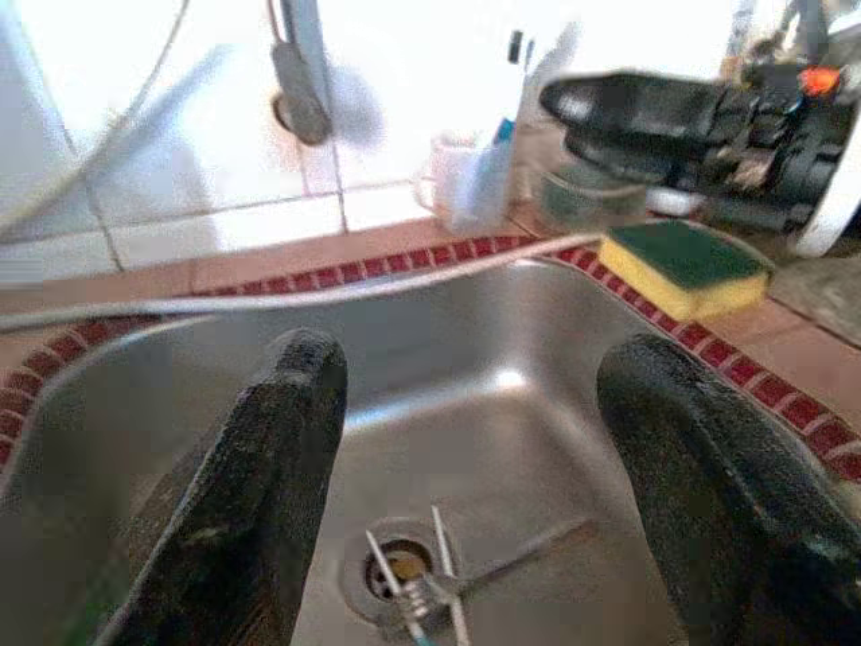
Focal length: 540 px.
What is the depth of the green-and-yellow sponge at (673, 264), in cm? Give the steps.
Real span ≈ 11.2 cm
Edges: (607, 234), (758, 303)
Span in pixels = sqrt((758 - 607)^2 + (303 - 234)^2) = 166 px
Distance from the camera = focal length * real span / span in pixels = 540 * 11.2 / 166 = 36.4 cm
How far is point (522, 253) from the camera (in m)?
0.448
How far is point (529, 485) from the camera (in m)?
0.443
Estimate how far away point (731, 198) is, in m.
0.222
